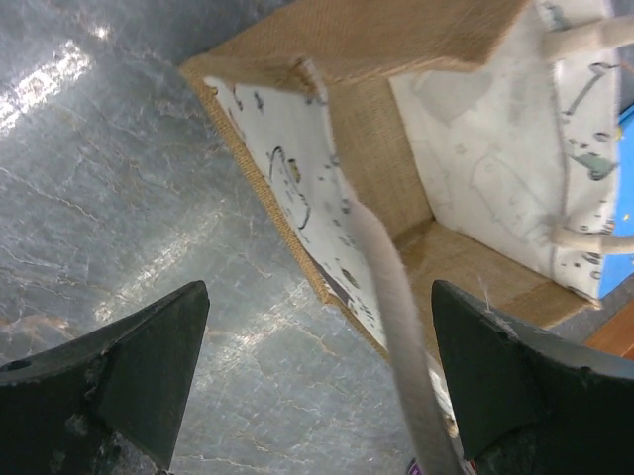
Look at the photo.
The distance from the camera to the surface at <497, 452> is 92mm.
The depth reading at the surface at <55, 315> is 252mm.
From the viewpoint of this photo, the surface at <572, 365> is 70mm away.
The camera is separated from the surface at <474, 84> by 228mm.
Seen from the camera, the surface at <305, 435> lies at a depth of 409mm.
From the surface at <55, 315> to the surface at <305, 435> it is 274mm.
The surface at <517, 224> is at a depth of 260mm.
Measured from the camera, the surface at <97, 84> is 213mm away.
